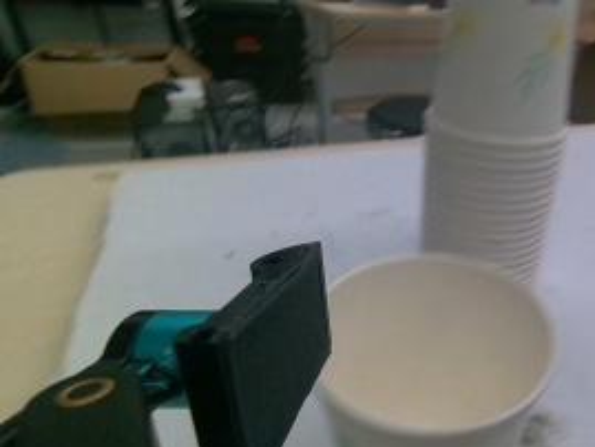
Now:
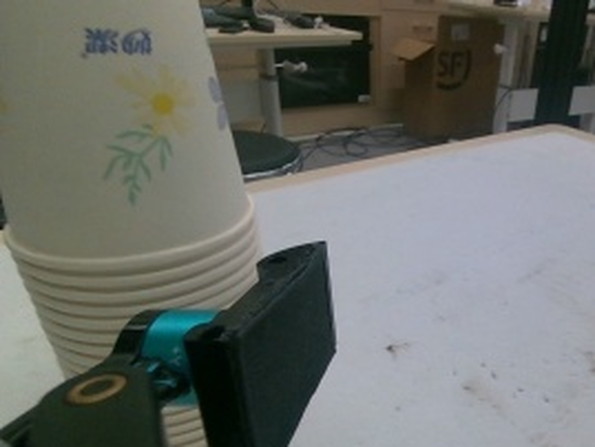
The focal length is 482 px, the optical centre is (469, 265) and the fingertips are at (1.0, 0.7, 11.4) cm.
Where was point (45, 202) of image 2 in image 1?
[470, 93]
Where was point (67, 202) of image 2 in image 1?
[485, 94]
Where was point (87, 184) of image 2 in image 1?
[502, 84]
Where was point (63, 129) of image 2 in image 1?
[502, 48]
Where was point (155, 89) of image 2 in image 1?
[555, 29]
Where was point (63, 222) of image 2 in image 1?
[476, 107]
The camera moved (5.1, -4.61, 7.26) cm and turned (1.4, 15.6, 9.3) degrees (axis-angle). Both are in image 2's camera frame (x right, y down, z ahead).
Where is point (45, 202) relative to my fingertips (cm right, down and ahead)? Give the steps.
Same point in image 1: (470, 93)
Lens distortion: small
Without the rotation = (470, 93) rotated by (-1.4, -15.6, -9.3) degrees = (308, 112)
Parallax in x = 308 - 45 = 263 px
Pixels from centre = 308 - 469 = -161 px
Depth = (focal length × move right - pixels from centre × move ahead) / parallax = (482 × 5.1 - (-161) × 7.26) / 263 = (2458.2 - (-1168.86)) / 263 = 3627.06 / 263 = 13.8 cm
Right of the camera ≈ -12.3 cm
Down from the camera ≈ -1.8 cm
From the fingertips = (right, down, depth) - fingertips = (-12.3, -1.8, 13.8) - (1.0, 0.7, 11.4) = (-13.3, -2.5, 2.4) cm
If I closed now, would that point be between the fingertips? no
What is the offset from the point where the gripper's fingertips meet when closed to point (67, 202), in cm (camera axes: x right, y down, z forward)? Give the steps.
Same point in image 1: (485, 94)
Lens distortion: small
Without the rotation = (485, 94) rotated by (-1.4, -15.6, -9.3) degrees = (324, 112)
Parallax in x = 324 - 67 = 257 px
Pixels from centre = 324 - 469 = -145 px
Depth = (focal length × move right - pixels from centre × move ahead) / parallax = (482 × 5.1 - (-145) × 7.26) / 257 = (2458.2 - (-1052.7)) / 257 = 3510.9 / 257 = 13.7 cm
Right of the camera ≈ -11.6 cm
Down from the camera ≈ -1.8 cm
From the fingertips = (right, down, depth) - fingertips = (-11.6, -1.8, 13.7) - (1.0, 0.7, 11.4) = (-12.6, -2.5, 2.3) cm
If I closed now, would that point be between the fingertips? no
